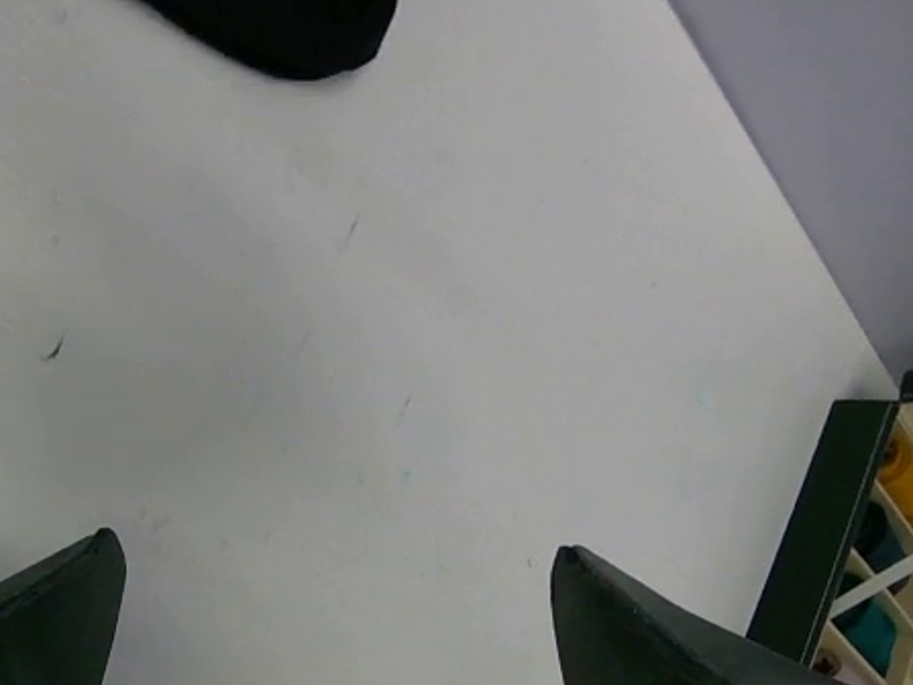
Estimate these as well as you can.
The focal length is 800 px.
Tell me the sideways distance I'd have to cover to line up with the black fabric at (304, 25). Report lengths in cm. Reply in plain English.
Maybe 2.4 cm to the left.
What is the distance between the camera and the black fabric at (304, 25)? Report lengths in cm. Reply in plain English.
Approximately 33.4 cm.
